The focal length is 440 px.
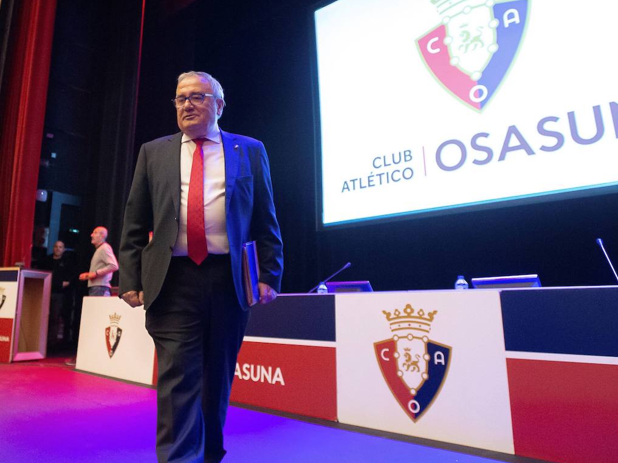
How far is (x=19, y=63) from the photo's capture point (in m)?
5.78

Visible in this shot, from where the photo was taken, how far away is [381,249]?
3.41 m

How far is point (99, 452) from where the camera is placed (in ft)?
5.60

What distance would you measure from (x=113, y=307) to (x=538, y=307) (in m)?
3.18

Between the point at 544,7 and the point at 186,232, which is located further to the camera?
the point at 544,7

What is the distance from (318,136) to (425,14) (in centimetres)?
111

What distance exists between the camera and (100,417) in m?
2.28

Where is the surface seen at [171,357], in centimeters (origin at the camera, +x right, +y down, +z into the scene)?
(-39, 36, 122)

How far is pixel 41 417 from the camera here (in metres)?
2.25

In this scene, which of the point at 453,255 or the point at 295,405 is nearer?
the point at 295,405

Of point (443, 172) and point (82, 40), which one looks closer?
point (443, 172)

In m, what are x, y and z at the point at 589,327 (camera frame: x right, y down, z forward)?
(1.03, 0.35, 1.59)

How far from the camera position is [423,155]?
2.81m

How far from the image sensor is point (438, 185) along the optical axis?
2.71 m

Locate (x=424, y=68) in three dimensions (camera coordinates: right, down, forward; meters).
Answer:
(0.75, -1.06, 2.89)

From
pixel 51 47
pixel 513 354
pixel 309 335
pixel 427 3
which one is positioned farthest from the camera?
pixel 51 47

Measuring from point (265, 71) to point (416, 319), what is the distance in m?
3.46

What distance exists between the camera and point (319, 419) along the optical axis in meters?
2.27

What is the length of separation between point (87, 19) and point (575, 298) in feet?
24.4

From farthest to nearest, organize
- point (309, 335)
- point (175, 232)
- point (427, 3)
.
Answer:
point (427, 3) > point (309, 335) > point (175, 232)

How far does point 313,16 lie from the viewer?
375 centimetres

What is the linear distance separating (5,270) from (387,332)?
433 cm

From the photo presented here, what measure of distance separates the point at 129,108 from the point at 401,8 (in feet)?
13.1
